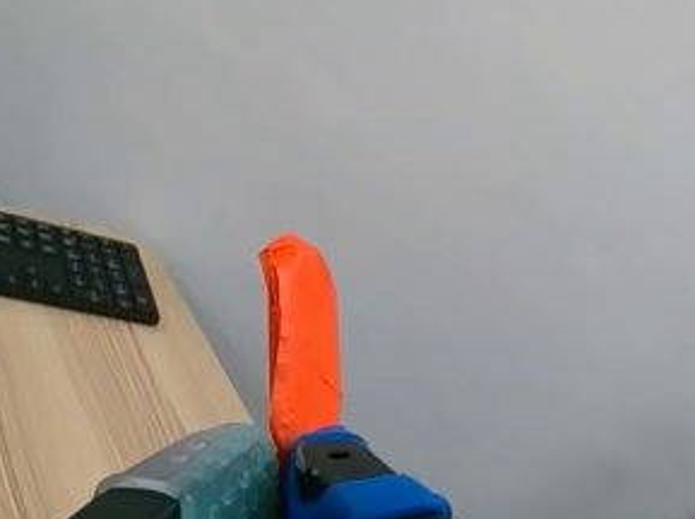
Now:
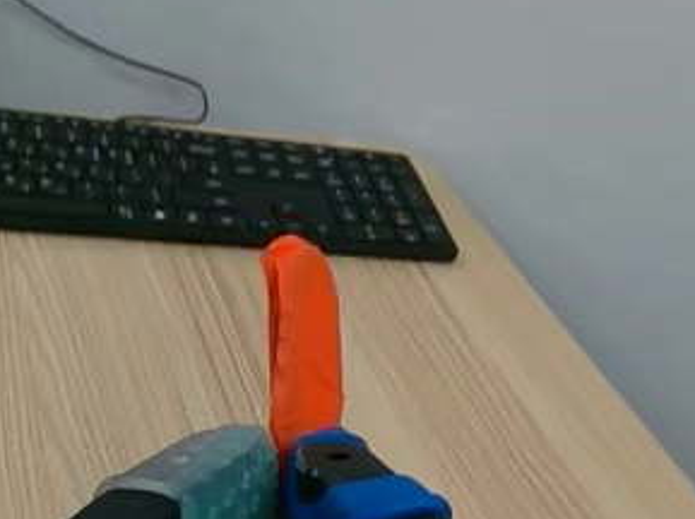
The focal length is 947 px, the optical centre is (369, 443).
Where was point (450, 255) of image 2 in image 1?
[153, 321]
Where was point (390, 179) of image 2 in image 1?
[118, 260]
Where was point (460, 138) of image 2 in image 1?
[181, 237]
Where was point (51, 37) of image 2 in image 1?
out of view
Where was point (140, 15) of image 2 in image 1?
out of view
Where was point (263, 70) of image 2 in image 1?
[34, 164]
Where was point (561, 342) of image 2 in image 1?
[224, 390]
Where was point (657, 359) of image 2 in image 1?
hidden
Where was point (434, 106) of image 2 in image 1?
[163, 211]
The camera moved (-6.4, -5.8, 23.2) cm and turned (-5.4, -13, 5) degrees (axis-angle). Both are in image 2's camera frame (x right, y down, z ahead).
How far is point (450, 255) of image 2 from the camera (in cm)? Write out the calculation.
Same point in image 1: (153, 321)
Lens distortion: small
Without the rotation = (153, 321) rotated by (5.4, 13, -5) degrees = (356, 243)
Shift in x = 356 − 450 = -94 px
Pixels from centre = 356 − 369 = -13 px
Depth = (focal length × move right − pixels from centre × move ahead) / shift = (947 × (-6.4) − (-13) × 23.2) / (-94) = (-6060.8 − (-301.6)) / (-94) = -5759.2 / (-94) = 61.3 cm
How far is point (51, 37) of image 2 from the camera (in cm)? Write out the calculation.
Same point in image 1: out of view, so can't triangulate
Depth by eye ≈ 79.2 cm
